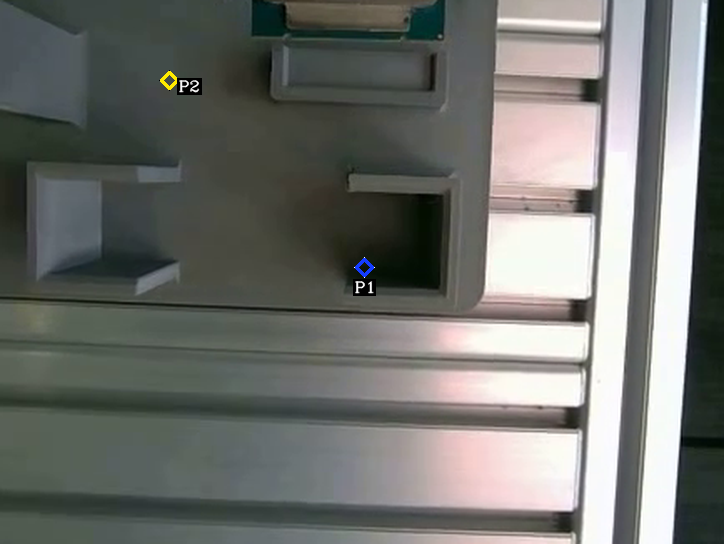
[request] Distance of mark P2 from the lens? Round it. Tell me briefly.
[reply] Maybe 0.23 metres.
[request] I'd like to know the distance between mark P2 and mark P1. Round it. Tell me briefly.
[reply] Approximately 0.09 metres.
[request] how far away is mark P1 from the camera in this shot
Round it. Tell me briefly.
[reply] 0.23 metres or so.
